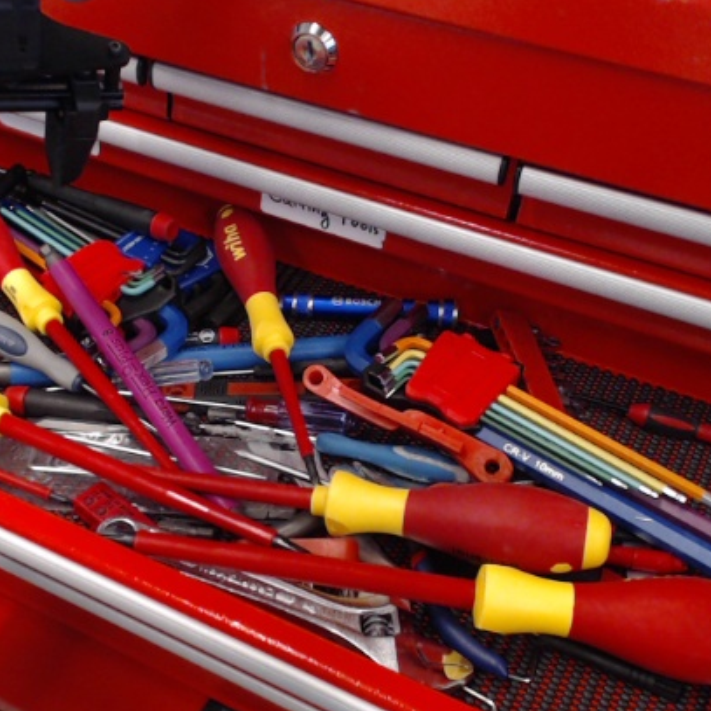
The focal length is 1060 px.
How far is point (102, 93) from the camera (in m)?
0.440
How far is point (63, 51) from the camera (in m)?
0.422
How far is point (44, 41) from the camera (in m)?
0.422
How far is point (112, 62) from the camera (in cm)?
42.5
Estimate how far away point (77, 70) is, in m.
0.420
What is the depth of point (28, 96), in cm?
43.1
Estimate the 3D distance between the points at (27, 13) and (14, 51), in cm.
1.9
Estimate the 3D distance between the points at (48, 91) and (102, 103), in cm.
2.3
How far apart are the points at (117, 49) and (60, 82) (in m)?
0.029
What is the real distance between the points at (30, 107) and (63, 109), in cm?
1.4
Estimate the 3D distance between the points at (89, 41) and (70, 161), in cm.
5.3
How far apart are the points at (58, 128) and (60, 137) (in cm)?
0.6
